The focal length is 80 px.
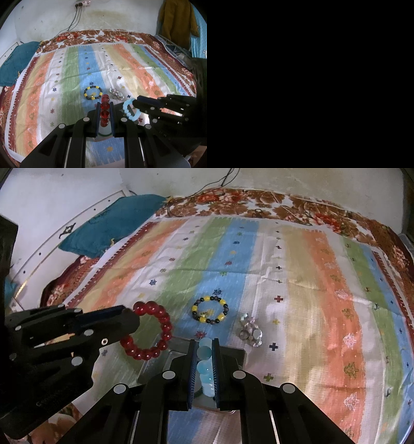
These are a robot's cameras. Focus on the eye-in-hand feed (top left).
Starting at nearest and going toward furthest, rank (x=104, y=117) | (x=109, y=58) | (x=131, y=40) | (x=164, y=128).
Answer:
(x=164, y=128), (x=104, y=117), (x=109, y=58), (x=131, y=40)

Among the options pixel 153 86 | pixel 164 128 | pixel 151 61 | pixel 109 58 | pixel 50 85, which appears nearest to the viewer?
pixel 164 128

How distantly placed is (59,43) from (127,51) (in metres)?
0.69

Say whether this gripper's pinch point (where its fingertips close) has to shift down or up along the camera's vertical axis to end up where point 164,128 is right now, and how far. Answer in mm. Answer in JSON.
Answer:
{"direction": "down", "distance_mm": 19}

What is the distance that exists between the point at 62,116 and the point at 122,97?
25.8 cm

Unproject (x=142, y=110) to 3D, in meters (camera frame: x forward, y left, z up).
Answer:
(0.121, -0.066, -0.044)

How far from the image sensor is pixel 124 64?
0.48 metres

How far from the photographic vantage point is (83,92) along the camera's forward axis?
1.137ft

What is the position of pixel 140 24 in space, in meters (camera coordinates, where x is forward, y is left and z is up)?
(0.814, -0.515, 0.882)

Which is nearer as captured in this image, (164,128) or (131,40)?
(164,128)

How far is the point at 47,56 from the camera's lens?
529 millimetres

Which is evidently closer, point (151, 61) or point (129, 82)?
point (129, 82)

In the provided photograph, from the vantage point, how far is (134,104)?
0.14m

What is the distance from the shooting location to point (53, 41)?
65.8 centimetres

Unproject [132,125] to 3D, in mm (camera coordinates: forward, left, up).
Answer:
(68, -27, -40)

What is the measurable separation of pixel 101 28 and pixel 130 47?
1.486 feet

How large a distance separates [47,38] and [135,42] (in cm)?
108.2

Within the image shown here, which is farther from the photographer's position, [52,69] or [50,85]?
[52,69]

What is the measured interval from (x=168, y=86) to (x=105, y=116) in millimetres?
505

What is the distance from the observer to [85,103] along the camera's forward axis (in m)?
0.31

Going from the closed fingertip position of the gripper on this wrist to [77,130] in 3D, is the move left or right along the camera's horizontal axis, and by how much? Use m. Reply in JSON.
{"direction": "left", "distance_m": 0.025}

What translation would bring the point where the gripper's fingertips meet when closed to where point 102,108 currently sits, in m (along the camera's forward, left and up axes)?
(-0.013, 0.003, -0.001)

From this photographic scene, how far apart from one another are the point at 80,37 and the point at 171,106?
3.061 feet

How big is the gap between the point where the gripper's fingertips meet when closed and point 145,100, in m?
0.08

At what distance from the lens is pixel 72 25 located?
2.218 ft

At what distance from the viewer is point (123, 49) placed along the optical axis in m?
0.65

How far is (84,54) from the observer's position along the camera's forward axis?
0.54 metres
